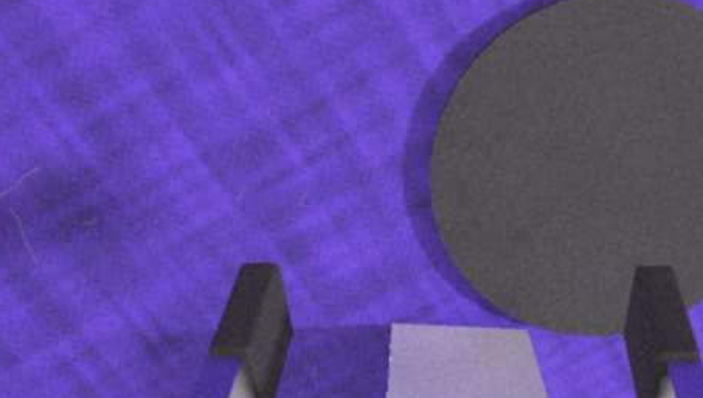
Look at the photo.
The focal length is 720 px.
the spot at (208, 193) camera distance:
0.189 m.
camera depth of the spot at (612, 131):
0.171 m.
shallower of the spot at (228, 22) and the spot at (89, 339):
The spot at (228, 22).
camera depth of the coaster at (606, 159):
0.174 m.
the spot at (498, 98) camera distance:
0.171 m.
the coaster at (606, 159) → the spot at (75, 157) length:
0.131 m.
